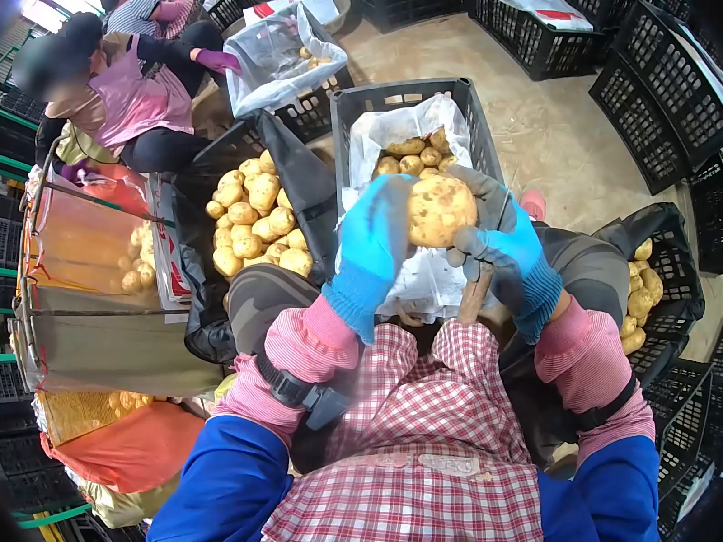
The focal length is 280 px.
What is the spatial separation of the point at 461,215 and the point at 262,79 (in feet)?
3.541

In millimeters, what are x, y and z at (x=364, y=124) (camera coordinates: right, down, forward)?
(9, -342, 587)

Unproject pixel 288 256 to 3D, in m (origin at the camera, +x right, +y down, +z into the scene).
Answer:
(-0.169, -0.033, 0.627)

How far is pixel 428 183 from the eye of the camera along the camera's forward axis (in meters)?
0.223

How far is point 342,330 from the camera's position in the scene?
11.05 inches

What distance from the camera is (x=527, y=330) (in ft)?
0.820

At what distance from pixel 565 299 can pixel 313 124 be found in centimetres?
83.3

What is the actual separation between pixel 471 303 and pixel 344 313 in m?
0.146

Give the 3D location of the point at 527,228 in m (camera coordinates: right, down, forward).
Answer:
(0.165, -0.041, 0.237)

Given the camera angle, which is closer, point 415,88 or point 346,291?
point 346,291

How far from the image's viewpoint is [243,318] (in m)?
0.342

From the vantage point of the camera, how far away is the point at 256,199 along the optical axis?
643 millimetres

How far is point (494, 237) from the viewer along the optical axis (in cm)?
22.6

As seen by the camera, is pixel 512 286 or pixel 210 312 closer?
pixel 512 286

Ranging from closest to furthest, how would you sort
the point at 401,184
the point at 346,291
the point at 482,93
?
1. the point at 401,184
2. the point at 346,291
3. the point at 482,93

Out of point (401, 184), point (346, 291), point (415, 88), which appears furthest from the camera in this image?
point (415, 88)

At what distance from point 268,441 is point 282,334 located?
0.125 m

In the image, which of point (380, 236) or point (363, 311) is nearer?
point (380, 236)

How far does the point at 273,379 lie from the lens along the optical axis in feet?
0.914

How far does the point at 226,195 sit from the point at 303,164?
0.261 meters

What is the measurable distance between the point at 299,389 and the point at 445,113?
1.913 ft

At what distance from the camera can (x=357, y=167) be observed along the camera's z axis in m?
0.572

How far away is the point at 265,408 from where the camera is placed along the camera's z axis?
0.268 meters
